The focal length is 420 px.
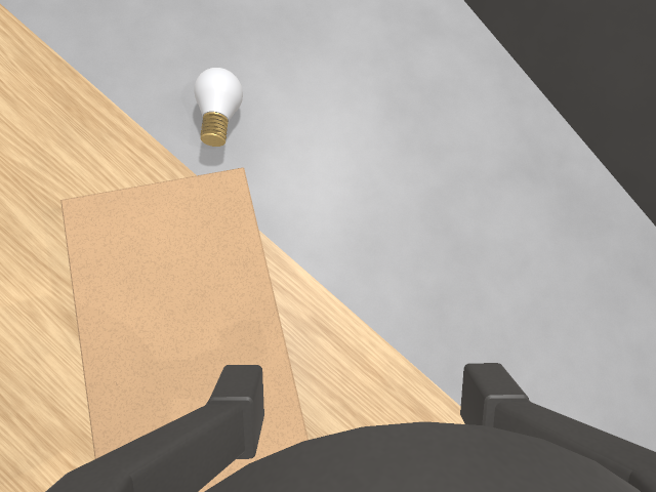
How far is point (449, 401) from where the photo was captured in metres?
0.27

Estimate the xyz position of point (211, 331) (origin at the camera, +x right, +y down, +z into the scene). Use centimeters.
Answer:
(-5.8, 4.2, 20.8)

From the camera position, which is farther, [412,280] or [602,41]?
[602,41]

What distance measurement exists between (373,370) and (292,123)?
18.4 cm

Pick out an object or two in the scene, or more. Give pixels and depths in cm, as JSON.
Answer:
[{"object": "bulb", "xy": [217, 103], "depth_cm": 27.6}, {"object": "box", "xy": [175, 308], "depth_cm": 20.8}]

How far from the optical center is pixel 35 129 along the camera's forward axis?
0.28 meters

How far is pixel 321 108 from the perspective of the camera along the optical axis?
1.040 feet

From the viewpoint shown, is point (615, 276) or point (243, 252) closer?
point (243, 252)

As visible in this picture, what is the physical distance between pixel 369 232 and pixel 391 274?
33 millimetres

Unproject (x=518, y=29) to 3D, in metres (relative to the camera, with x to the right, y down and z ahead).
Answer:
(0.242, -0.275, 0.534)

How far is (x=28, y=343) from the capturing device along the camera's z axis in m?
0.25

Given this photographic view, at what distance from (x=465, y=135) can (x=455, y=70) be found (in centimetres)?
6.0

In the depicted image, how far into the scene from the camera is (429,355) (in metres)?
0.28

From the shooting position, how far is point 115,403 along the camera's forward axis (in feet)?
0.64

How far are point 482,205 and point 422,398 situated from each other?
14.7 centimetres

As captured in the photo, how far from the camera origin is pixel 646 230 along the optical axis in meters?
0.33

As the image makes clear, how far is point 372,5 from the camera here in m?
0.35

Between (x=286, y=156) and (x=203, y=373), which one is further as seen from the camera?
(x=286, y=156)
